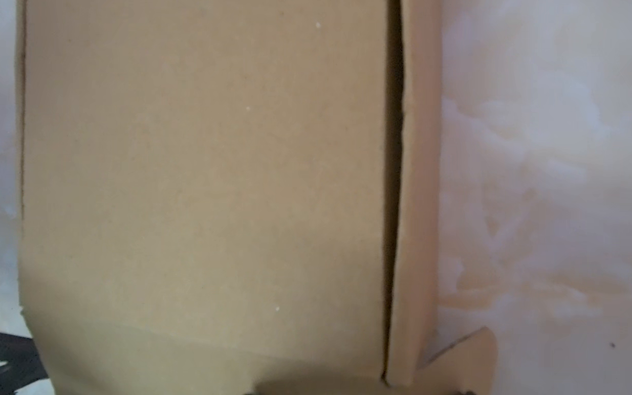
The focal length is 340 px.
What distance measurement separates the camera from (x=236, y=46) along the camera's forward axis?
97mm

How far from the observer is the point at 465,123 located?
11.6 centimetres

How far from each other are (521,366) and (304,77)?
108mm

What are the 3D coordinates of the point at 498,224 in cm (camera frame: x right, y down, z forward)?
(6.2, 0.9, 10.9)

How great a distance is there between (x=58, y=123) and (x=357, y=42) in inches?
4.50

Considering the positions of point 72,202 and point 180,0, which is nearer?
point 180,0

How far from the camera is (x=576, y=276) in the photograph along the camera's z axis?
0.10 meters

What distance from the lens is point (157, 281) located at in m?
0.11

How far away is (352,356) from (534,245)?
7.0cm

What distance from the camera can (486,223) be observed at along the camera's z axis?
4.37 inches

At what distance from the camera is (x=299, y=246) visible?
86mm

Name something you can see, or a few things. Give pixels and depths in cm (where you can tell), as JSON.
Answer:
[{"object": "side wall", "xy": [417, 175]}, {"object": "lid", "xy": [207, 121], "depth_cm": 10.2}]

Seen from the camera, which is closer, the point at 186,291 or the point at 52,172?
the point at 186,291

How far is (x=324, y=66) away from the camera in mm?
84

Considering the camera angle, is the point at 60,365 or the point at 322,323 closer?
the point at 322,323

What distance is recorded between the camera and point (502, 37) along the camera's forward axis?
0.11 m

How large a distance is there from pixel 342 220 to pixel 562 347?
84 millimetres

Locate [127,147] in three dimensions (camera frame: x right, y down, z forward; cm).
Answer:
(-5.8, -1.4, 11.8)
